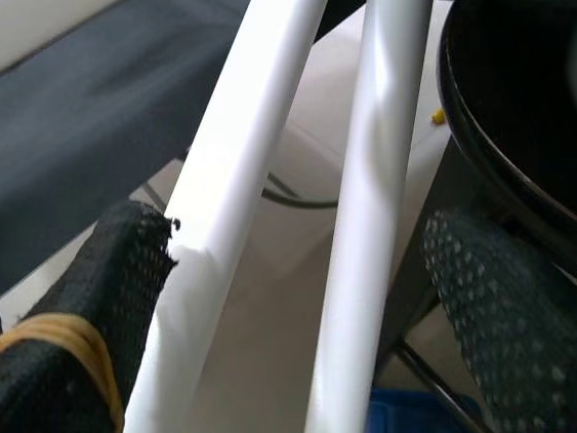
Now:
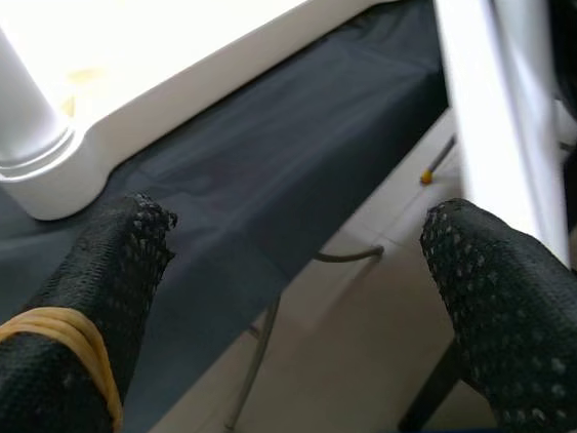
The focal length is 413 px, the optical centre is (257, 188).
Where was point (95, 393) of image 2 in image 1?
on the gripper
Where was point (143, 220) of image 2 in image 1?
on the gripper
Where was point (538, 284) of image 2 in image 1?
on the gripper
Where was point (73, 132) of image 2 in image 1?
out of view
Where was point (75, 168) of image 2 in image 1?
out of view
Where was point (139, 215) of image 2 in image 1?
on the gripper
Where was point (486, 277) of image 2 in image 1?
on the gripper
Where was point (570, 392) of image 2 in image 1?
on the gripper
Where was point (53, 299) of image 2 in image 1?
on the gripper
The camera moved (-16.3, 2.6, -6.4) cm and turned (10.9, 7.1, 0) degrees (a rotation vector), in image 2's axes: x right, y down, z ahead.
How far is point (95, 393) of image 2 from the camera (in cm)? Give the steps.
Same point in image 1: it moves with the camera, so can't triangulate
Depth by eye ≈ 6.0 cm
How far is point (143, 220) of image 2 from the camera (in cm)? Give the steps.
Same point in image 1: it moves with the camera, so can't triangulate
Depth by eye ≈ 8.5 cm
